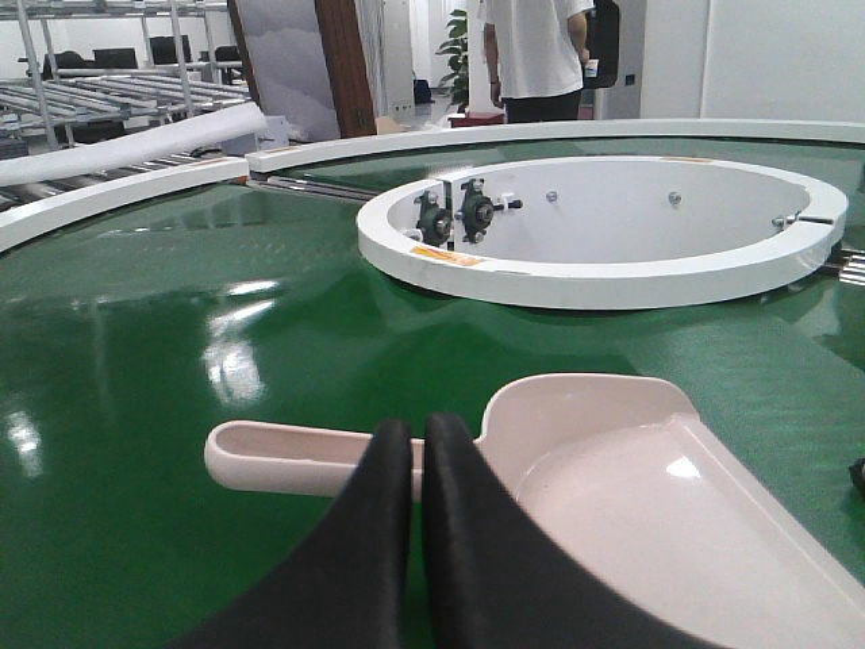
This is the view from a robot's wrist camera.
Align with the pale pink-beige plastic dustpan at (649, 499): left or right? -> right
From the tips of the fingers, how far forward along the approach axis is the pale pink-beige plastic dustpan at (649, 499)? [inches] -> approximately 8 in
